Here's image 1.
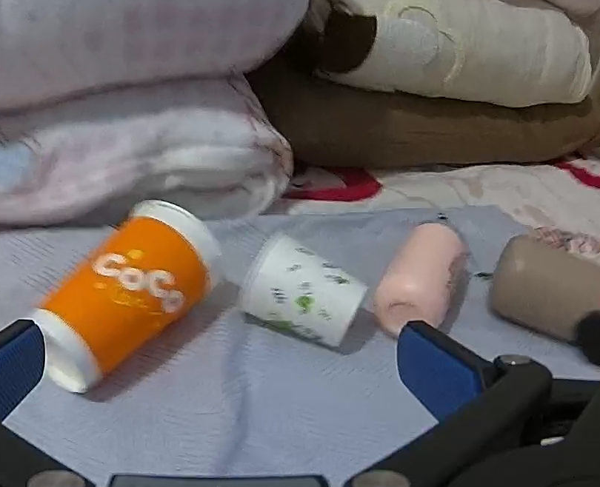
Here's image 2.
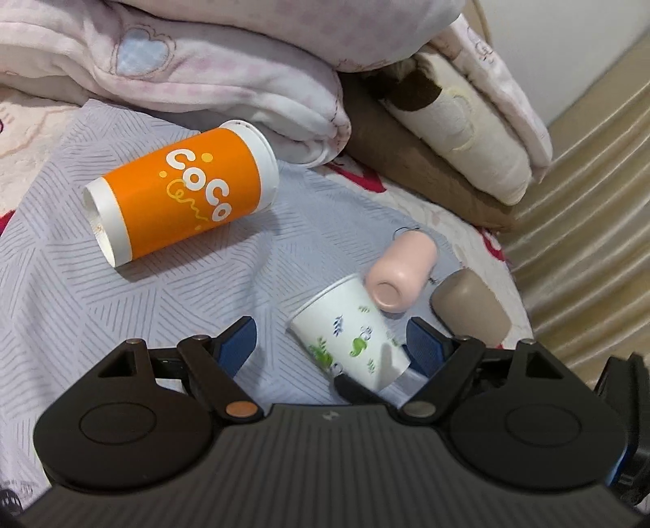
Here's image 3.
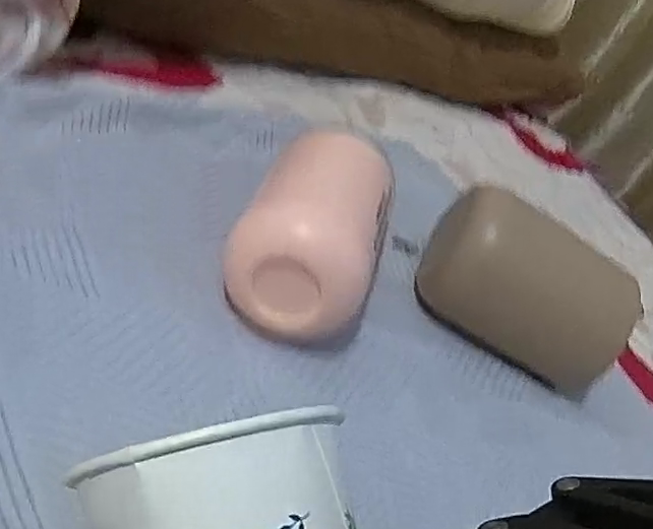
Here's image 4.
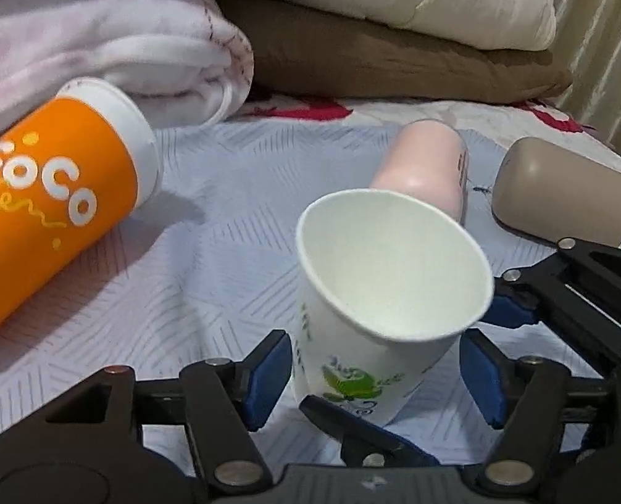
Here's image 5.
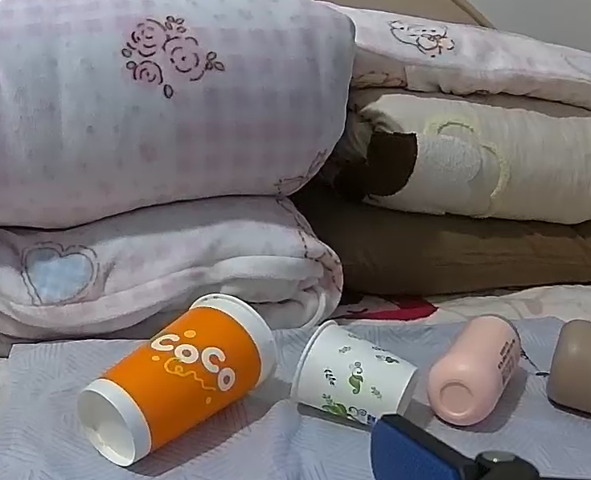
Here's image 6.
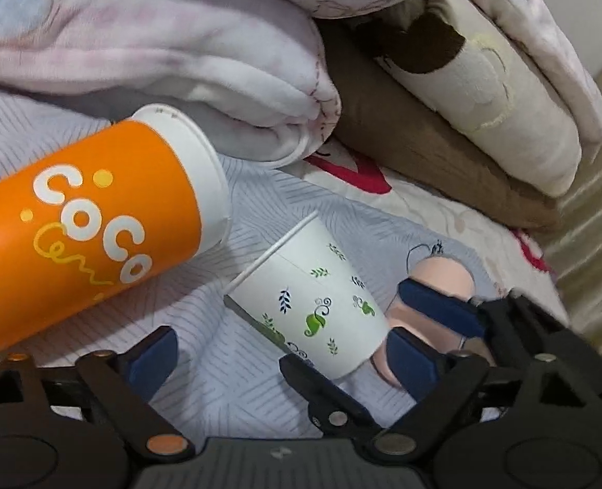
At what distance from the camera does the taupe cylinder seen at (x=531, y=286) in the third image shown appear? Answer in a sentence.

Along the camera's viewing axis, the taupe cylinder seen at (x=531, y=286) in the third image shown is 368 mm out.

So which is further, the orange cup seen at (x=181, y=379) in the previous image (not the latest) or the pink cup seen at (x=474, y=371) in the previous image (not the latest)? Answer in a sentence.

Of the orange cup seen at (x=181, y=379) in the previous image (not the latest) and the pink cup seen at (x=474, y=371) in the previous image (not the latest), the one farther from the camera is the pink cup.

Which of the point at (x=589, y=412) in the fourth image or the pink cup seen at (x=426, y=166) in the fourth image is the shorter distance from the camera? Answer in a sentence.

Looking at the point at (x=589, y=412) in the fourth image and the pink cup seen at (x=426, y=166) in the fourth image, the camera sits closer to the point at (x=589, y=412) in the fourth image.

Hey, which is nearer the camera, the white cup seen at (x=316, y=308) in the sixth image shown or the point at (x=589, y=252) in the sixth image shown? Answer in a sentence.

Between the white cup seen at (x=316, y=308) in the sixth image shown and the point at (x=589, y=252) in the sixth image shown, the one closer to the camera is the white cup seen at (x=316, y=308) in the sixth image shown.

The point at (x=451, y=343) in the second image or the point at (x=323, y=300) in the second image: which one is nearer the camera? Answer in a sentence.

Between the point at (x=451, y=343) in the second image and the point at (x=323, y=300) in the second image, the lens is nearest to the point at (x=451, y=343) in the second image.

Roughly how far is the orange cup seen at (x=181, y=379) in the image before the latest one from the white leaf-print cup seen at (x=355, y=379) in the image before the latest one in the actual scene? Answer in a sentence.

Going straight from the orange cup seen at (x=181, y=379) in the image before the latest one to the white leaf-print cup seen at (x=355, y=379) in the image before the latest one covers 127 mm.

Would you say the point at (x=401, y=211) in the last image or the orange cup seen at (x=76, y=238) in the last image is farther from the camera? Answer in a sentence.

Between the point at (x=401, y=211) in the last image and the orange cup seen at (x=76, y=238) in the last image, the more distant from the lens is the point at (x=401, y=211) in the last image.

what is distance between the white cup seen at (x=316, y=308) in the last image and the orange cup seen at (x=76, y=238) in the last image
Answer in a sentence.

The real-world distance between the white cup seen at (x=316, y=308) in the last image and the orange cup seen at (x=76, y=238) in the last image is approximately 120 mm.

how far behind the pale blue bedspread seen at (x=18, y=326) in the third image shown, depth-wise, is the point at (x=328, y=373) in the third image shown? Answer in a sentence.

The difference in camera distance, the point at (x=328, y=373) in the third image shown minus the pale blue bedspread seen at (x=18, y=326) in the third image shown, is 69 mm.

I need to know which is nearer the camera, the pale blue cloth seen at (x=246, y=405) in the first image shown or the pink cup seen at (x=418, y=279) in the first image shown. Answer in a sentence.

Measured from the camera, the closer of the pale blue cloth seen at (x=246, y=405) in the first image shown and the pink cup seen at (x=418, y=279) in the first image shown is the pale blue cloth.

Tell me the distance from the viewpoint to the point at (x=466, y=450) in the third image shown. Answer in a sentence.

Measured from the camera, the point at (x=466, y=450) in the third image shown is 325 mm away.

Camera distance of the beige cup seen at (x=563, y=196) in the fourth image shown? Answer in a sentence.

The camera sees the beige cup seen at (x=563, y=196) in the fourth image shown at a depth of 303 mm.

